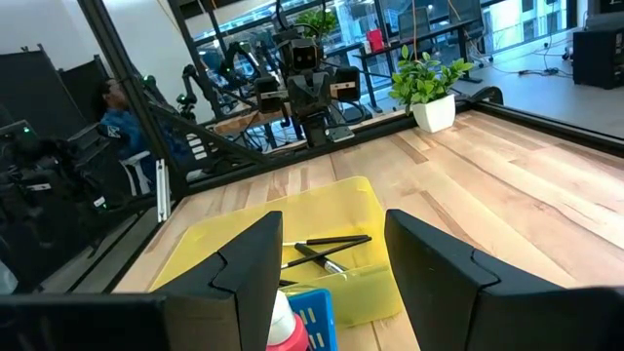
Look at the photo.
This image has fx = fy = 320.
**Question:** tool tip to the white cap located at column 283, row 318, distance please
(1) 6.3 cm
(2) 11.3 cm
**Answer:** (2)

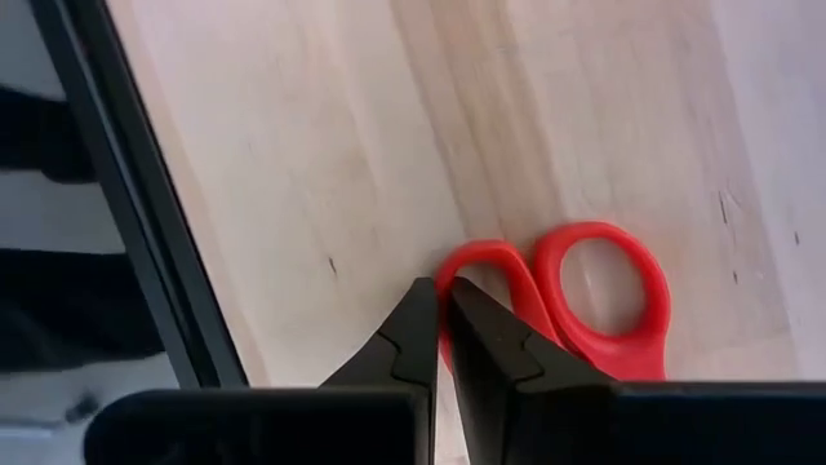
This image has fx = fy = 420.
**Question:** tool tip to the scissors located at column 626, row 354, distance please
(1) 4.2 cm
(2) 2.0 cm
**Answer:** (1)

